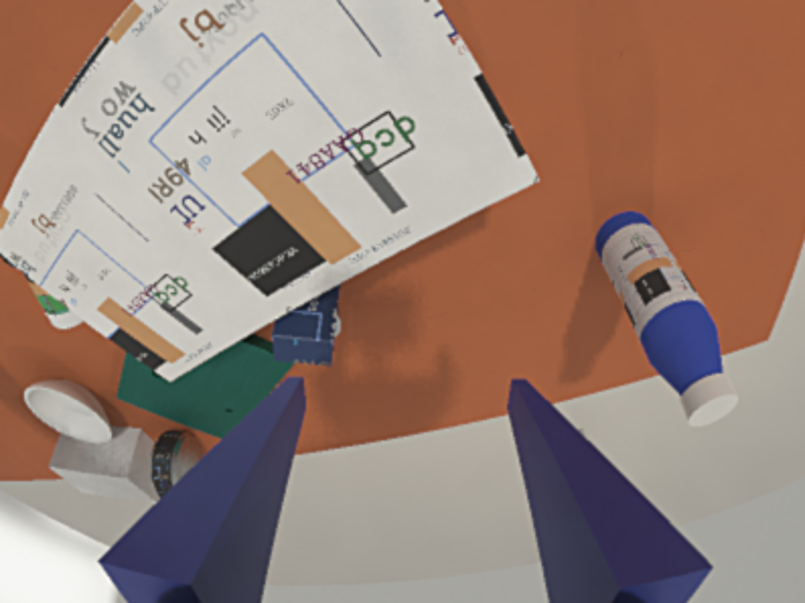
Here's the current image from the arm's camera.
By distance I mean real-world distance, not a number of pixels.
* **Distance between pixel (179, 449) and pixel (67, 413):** 174 mm
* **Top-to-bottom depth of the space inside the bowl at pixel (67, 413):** 24 mm
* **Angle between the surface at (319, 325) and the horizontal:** 90 deg
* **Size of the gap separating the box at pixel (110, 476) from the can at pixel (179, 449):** 40 mm
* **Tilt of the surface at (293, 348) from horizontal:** 2 deg
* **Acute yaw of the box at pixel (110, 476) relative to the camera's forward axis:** 89 deg
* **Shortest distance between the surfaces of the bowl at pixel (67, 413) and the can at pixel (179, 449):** 56 mm
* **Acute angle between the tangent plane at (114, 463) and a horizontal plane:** 90 deg
